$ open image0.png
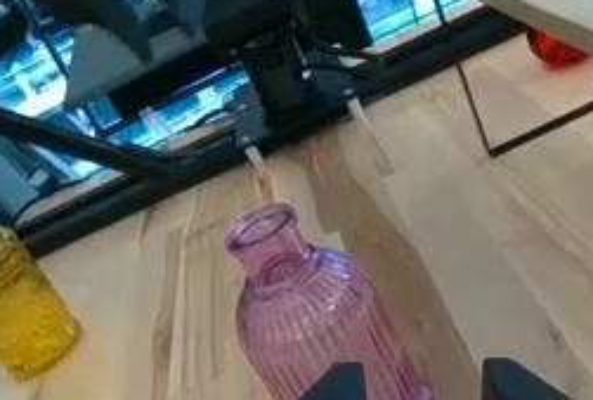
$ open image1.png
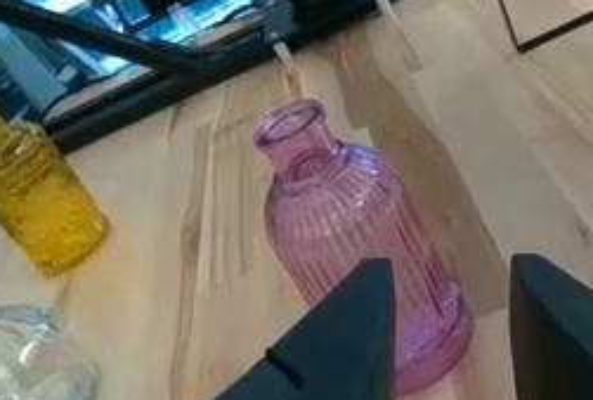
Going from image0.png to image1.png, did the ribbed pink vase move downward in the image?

no

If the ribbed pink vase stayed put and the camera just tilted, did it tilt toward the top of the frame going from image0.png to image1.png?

no

